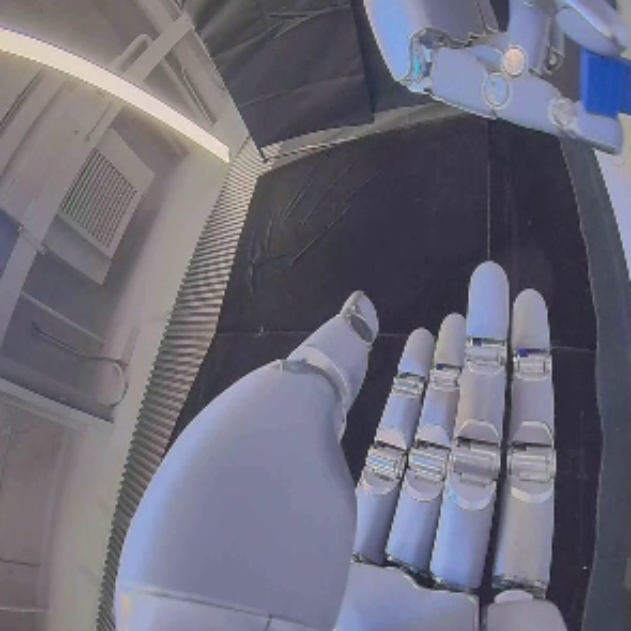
closest to lens, pixel (386, 255) or pixel (159, 285): pixel (386, 255)
pixel (82, 546) / pixel (386, 255) distance: 201.7 cm
farther target (pixel (304, 302), pixel (82, 546)): pixel (82, 546)
